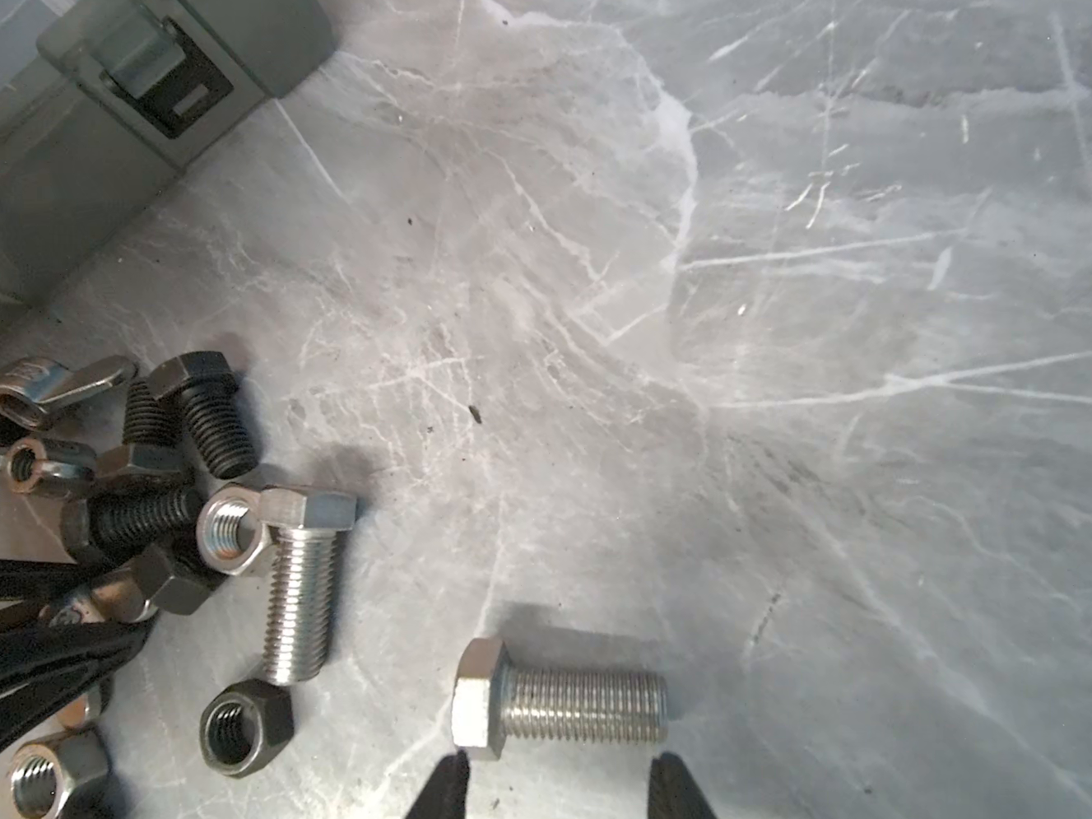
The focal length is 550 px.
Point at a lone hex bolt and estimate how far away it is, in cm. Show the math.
Location: (561, 703)
Edges: (453, 698), (666, 698)
Size in pixels = 666 - 453 = 213 px
True size ~ 4.9 cm
Depth = focal length * true size / size in pixels = 550 * 4.9 / 213 = 12.7 cm
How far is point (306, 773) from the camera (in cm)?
15.7
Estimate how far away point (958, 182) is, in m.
0.144
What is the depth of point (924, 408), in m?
0.137
